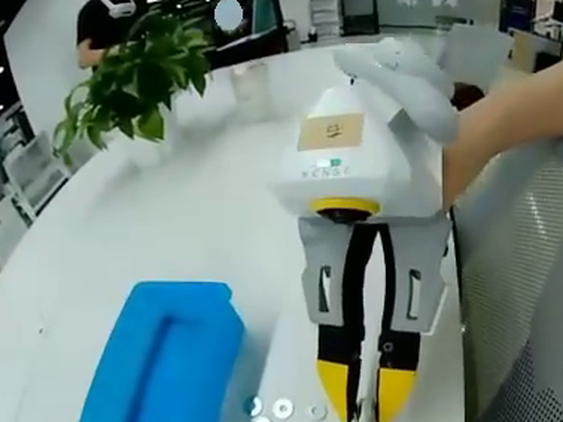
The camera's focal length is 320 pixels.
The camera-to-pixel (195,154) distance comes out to 649 mm.
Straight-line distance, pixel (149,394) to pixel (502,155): 419 mm.
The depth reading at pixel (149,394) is 245 mm.
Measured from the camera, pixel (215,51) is 1555 mm away.
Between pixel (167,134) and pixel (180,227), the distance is 336 mm.
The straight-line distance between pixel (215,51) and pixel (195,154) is 1203 mm.
